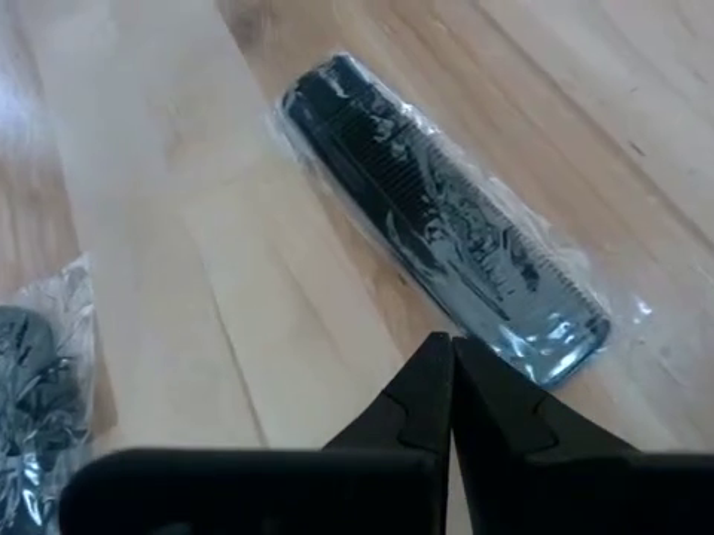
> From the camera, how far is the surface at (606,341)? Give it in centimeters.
10.7 centimeters
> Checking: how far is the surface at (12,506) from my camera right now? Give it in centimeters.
14.7 centimeters
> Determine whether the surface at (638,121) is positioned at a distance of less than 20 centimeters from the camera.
Yes
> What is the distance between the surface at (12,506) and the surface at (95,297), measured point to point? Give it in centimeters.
6.4 centimeters
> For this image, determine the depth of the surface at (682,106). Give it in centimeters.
11.7 centimeters
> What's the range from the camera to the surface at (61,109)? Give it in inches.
8.6 inches
